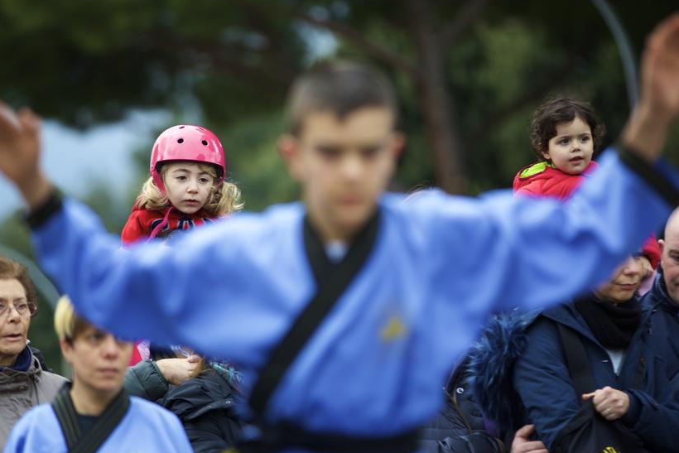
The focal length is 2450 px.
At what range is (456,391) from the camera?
11940mm

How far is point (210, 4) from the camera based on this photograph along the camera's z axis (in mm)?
41262

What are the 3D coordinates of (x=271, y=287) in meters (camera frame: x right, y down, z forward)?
(-0.19, 0.17, 6.67)

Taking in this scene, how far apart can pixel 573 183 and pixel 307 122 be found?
528 centimetres

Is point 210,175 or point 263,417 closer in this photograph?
point 263,417

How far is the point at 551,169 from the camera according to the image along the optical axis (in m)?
12.2

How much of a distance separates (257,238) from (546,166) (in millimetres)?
5617

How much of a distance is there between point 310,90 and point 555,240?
0.84 metres

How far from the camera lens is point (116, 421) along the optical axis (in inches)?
343

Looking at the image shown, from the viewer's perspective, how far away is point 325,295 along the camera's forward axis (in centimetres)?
657

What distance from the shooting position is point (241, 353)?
6729 mm

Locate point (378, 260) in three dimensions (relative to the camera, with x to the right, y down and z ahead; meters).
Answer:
(0.11, 0.09, 6.67)

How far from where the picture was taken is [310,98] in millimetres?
6699

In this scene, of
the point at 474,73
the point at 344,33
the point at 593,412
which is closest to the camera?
the point at 593,412

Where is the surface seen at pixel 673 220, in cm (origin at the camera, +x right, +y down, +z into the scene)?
(155, -3, 1140)

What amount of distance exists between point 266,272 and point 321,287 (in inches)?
7.3

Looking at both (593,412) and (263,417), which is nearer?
(263,417)

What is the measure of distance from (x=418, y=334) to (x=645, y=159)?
0.80 metres

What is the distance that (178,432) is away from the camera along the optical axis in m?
8.83

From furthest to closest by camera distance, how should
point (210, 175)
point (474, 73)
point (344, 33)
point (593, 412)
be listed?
point (474, 73) → point (344, 33) → point (210, 175) → point (593, 412)

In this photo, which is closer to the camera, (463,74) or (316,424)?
(316,424)

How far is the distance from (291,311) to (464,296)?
550mm

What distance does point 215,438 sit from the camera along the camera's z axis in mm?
10850
